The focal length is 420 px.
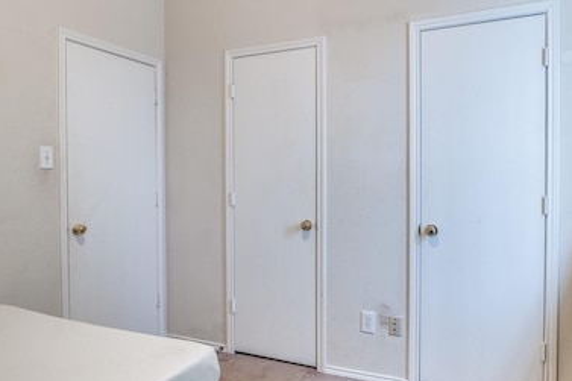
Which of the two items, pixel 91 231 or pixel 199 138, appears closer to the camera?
pixel 91 231

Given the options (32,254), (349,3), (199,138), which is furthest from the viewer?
(199,138)

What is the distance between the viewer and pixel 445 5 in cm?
235

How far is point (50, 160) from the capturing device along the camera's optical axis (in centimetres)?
226

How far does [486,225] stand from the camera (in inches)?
90.7

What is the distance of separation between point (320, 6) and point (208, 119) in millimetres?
1063

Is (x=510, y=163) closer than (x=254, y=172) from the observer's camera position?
Yes

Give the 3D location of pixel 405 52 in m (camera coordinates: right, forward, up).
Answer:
(0.68, 2.44, 0.79)

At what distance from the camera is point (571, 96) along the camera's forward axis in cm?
213

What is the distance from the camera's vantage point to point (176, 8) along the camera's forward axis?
3084 mm

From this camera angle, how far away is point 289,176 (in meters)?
2.75

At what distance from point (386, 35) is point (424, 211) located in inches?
41.1

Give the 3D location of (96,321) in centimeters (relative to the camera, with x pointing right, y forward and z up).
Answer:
(-119, 255, -81)

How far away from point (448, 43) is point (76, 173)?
2.24 metres

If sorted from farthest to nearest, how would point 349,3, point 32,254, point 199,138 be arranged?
point 199,138, point 349,3, point 32,254

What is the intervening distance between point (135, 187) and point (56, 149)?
647mm

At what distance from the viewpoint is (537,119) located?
7.18ft

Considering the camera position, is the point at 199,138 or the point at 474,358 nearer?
the point at 474,358

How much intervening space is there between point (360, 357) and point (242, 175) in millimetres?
1388

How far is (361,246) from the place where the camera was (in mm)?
2568

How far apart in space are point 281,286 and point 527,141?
1.65 metres

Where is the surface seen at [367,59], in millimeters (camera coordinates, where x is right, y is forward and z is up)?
(481, 2531, 777)

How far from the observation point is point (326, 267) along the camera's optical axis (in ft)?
8.72
